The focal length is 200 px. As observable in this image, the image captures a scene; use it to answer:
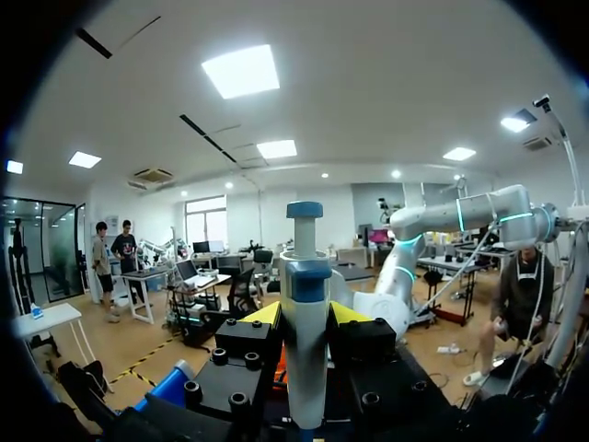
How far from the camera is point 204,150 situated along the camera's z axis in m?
2.670

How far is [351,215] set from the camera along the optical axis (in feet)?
17.575

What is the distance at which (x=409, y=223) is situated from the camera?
54.6 centimetres

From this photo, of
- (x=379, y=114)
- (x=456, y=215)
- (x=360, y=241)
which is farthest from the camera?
(x=360, y=241)

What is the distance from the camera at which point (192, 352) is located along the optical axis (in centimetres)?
157.2

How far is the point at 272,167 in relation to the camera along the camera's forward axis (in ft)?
12.464

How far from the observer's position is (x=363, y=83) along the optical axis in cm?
150.3

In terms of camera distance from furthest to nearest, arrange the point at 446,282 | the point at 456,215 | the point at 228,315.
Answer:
the point at 446,282 → the point at 228,315 → the point at 456,215

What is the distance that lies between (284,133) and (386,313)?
277.6 centimetres

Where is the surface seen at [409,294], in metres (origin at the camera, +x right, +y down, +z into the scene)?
(0.269, 0.164, 0.429)

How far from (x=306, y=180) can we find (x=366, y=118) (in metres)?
2.860

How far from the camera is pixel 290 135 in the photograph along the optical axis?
2672 millimetres

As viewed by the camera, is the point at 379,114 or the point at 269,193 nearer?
the point at 379,114

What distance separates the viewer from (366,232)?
515.1 centimetres

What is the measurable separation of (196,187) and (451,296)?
5.909m

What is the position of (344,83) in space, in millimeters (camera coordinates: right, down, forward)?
(410, -1477, 1527)

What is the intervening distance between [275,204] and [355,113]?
3641 mm

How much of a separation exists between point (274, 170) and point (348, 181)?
7.400 ft

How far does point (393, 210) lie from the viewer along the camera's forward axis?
7.435 ft

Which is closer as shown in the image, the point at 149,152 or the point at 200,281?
the point at 200,281

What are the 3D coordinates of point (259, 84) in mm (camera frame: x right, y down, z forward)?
(-410, -1339, 1391)

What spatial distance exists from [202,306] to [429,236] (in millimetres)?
5556
